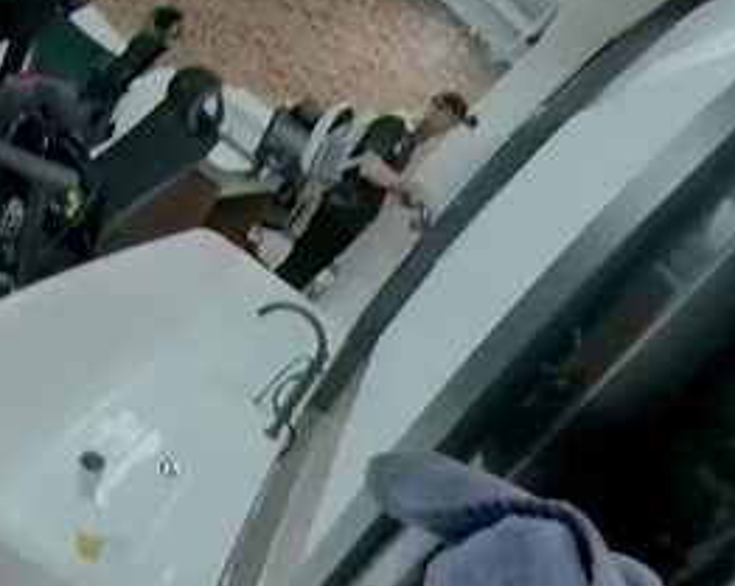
### What's the 3D distance the spot at pixel <646, 393> to the spot at pixel <489, 135>?
A: 110.2 inches B: 23.1 inches C: 240.5 inches D: 50.5 inches
A

### depth check: the spot at pixel <719, 287> vs the spot at pixel <671, 158>, which is farther
A: the spot at pixel <719, 287> B: the spot at pixel <671, 158>
B

### Could you estimate how far the spot at pixel <489, 135> is from the camera?
A: 224.5 inches B: 104.8 inches
B

### Distance of the spot at pixel <635, 318> from the lens?
A: 1.4 inches B: 2.9 inches C: 12.0 inches D: 5.8 inches
D

### Camera distance of the spot at pixel <646, 393>?
A: 10.3 inches B: 5.3 inches
B

### Looking at this photo, what's the depth of the spot at pixel <545, 49>?
A: 99.4 inches B: 199.1 inches
A

